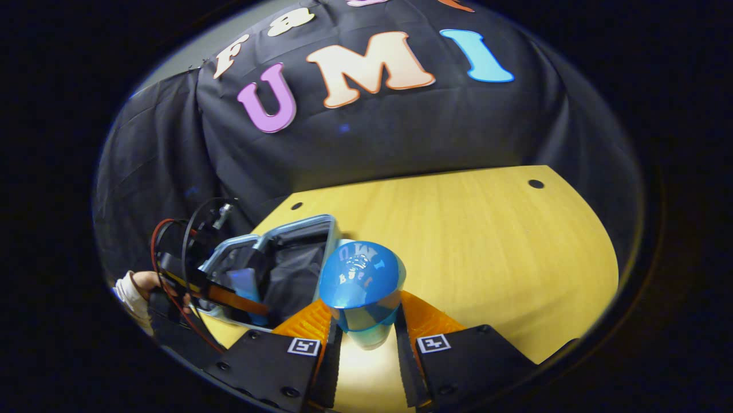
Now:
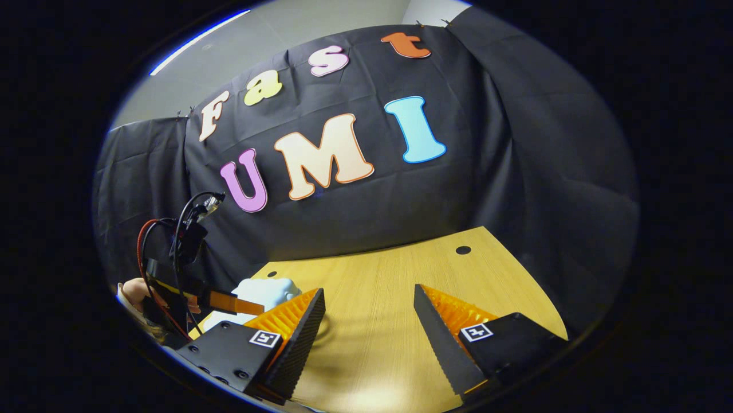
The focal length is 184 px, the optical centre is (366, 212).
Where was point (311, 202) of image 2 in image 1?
[353, 112]
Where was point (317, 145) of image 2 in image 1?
[362, 54]
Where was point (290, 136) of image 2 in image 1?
[327, 48]
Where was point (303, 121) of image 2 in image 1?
[342, 37]
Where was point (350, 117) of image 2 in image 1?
[401, 34]
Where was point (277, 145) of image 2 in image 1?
[310, 58]
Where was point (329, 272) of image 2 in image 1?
[372, 199]
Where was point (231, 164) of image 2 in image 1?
[251, 85]
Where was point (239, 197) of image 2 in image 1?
[259, 117]
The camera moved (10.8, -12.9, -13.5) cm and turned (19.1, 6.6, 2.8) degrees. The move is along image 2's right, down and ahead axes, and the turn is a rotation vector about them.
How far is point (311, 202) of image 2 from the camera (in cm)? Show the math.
In image 1: (353, 112)
Lens distortion: too large to triangulate
Estimated depth ≈ 74.1 cm
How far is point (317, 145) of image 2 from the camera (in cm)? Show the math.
In image 1: (362, 54)
Lens distortion: too large to triangulate
Estimated depth ≈ 69.0 cm
